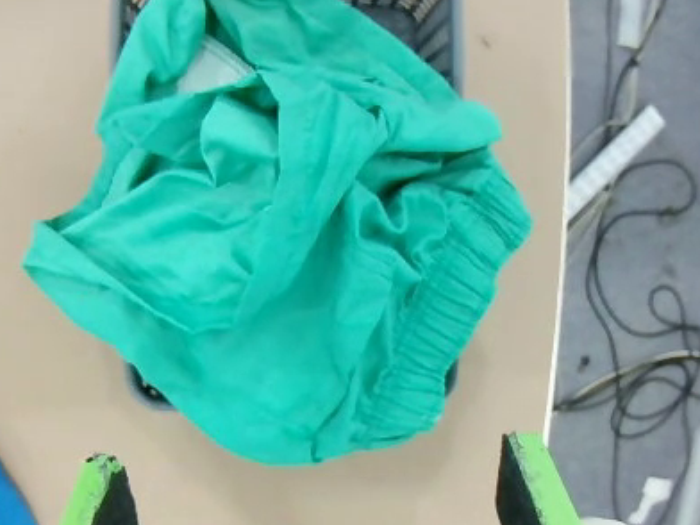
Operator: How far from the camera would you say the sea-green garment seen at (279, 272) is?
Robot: 11.0 in
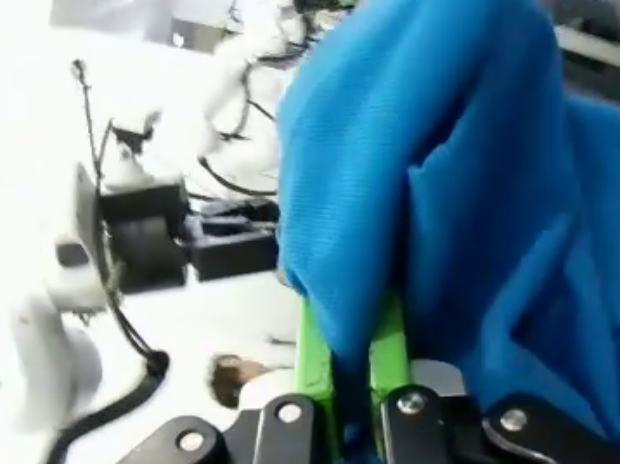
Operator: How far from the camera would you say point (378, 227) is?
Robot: 5.0 in
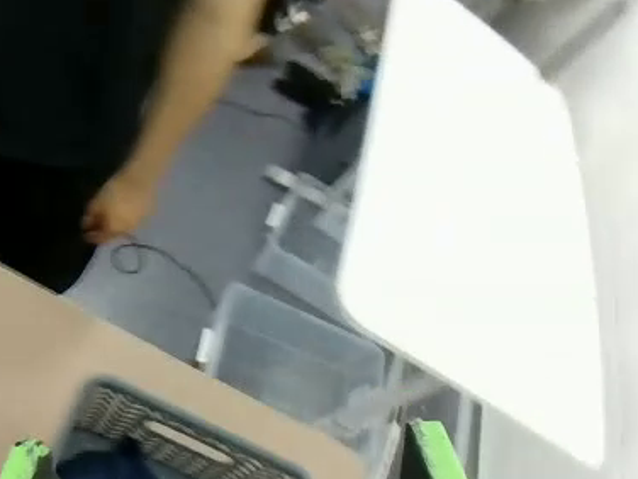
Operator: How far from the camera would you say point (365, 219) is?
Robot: 36.5 in
